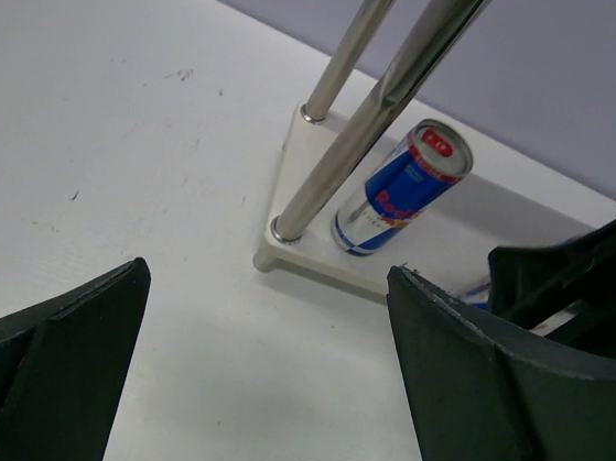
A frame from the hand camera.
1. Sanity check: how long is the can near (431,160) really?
About 138 mm
